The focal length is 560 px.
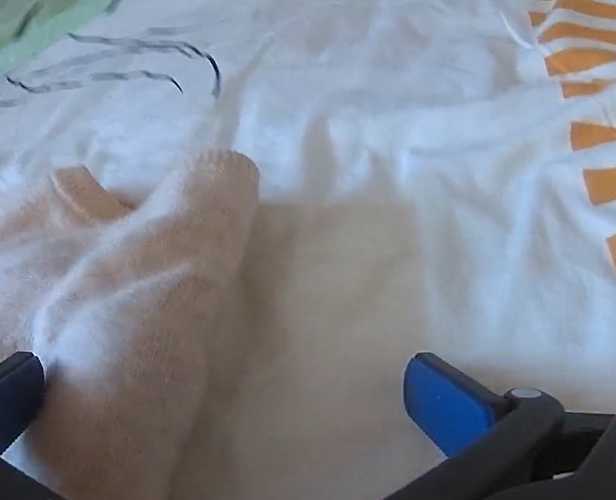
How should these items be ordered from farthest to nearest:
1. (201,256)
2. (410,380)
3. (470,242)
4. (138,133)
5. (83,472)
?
(138,133)
(470,242)
(201,256)
(410,380)
(83,472)

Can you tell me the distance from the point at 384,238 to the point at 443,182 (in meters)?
0.037

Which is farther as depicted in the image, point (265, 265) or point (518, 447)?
point (265, 265)

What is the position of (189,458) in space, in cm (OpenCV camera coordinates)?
(-3.1, 5.7, 14.2)

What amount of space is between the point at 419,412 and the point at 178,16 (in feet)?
0.971

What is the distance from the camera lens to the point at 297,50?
0.279 metres

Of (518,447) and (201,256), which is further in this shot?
(201,256)

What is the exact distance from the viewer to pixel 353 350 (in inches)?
6.26

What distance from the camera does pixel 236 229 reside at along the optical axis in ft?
0.543

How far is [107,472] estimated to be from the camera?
0.111 meters

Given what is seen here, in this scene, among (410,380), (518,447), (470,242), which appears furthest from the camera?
(470,242)

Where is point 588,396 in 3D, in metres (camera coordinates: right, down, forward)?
(0.080, 0.041, 0.139)

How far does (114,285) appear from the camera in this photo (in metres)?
0.141

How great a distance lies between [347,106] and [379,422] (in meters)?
0.147

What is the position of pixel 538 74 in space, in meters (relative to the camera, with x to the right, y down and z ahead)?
(0.111, -0.081, 0.239)

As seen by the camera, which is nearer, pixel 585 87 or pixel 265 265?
pixel 265 265

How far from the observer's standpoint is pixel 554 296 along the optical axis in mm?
163

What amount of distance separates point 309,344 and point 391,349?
2.4 cm

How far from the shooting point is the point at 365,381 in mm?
152

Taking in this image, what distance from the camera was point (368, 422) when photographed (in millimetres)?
143

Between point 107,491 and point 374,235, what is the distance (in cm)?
11.7

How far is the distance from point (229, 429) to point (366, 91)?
0.545ft

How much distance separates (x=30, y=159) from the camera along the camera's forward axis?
263 mm
